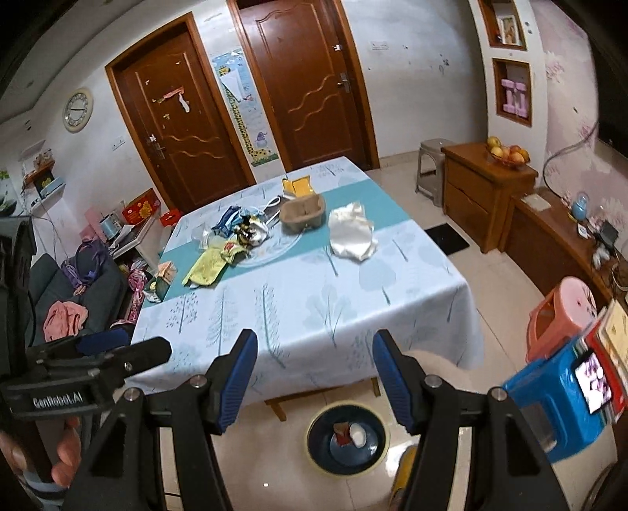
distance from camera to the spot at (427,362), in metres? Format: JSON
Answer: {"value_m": 0.838}
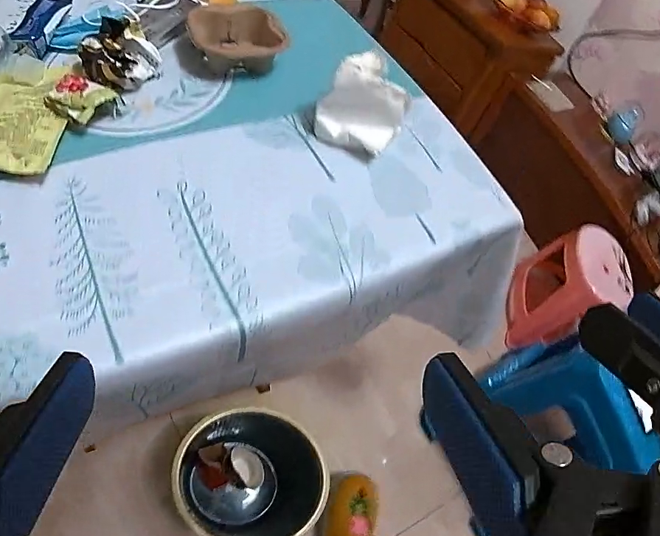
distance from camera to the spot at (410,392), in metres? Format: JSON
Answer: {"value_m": 1.032}
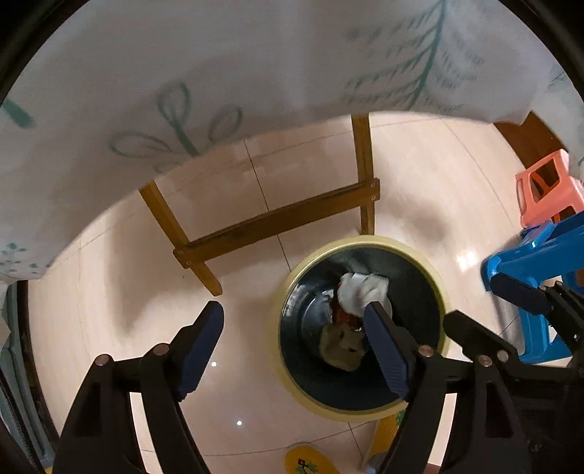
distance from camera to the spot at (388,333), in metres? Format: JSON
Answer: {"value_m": 0.083}
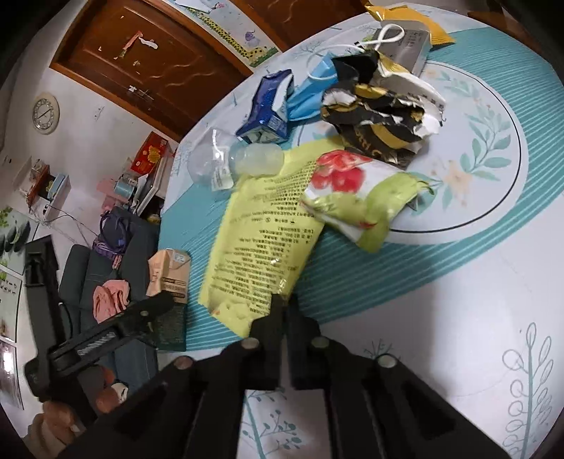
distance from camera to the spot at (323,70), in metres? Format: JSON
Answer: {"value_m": 0.124}
